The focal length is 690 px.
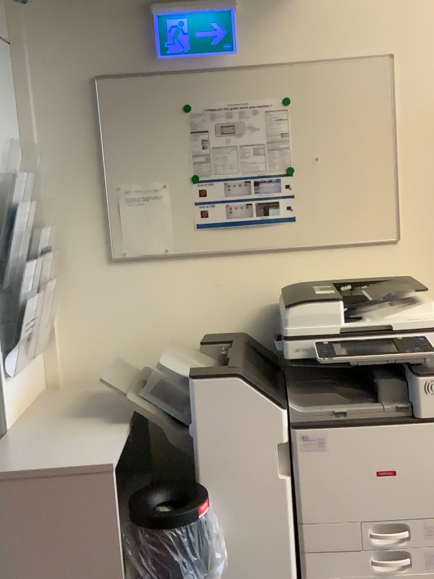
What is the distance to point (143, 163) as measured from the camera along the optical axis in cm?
279

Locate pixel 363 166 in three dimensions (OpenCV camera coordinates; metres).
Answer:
(0.59, -0.50, 2.77)

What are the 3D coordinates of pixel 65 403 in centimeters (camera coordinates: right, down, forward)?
(-58, 43, 267)

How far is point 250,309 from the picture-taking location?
289 cm

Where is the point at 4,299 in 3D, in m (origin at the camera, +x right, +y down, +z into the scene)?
(-0.74, 0.03, 2.42)

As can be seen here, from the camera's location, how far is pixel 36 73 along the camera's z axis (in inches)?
108

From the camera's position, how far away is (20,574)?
212 cm

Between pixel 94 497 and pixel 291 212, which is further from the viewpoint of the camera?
pixel 291 212

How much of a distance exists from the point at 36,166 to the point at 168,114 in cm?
58

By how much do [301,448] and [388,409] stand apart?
310 mm

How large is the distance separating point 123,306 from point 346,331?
1.00 meters

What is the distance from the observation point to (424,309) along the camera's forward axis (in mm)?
2498

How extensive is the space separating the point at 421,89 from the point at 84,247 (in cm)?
152

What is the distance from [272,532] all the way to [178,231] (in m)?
1.21

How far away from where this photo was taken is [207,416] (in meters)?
2.26

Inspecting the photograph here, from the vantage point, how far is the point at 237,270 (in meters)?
2.86

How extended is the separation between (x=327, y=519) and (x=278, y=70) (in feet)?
5.55

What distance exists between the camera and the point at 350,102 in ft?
8.95

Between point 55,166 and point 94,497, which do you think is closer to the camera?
point 94,497

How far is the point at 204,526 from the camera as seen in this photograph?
214 centimetres
